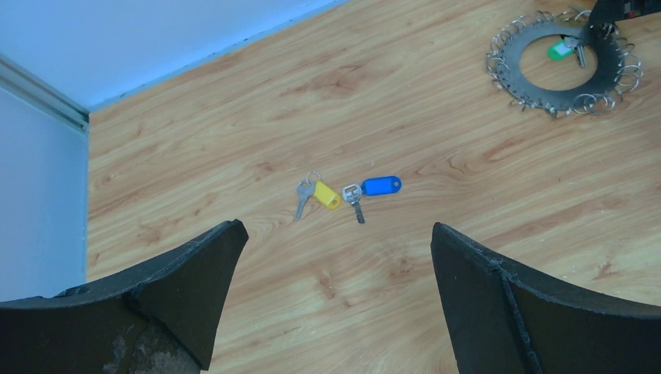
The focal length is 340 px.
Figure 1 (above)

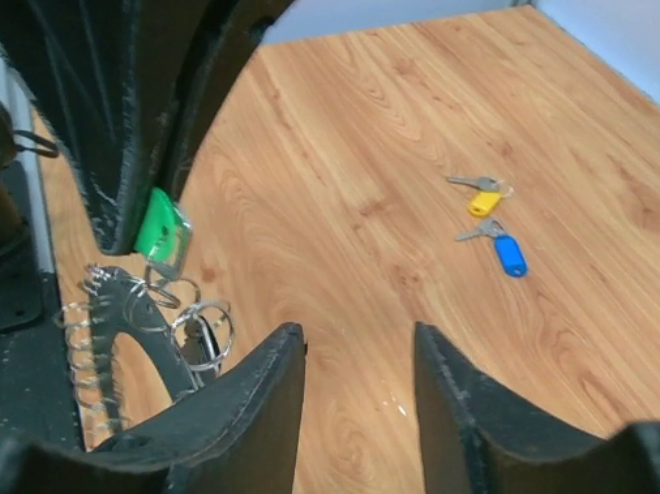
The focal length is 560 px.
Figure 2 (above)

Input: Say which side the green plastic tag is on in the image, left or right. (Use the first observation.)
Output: Right
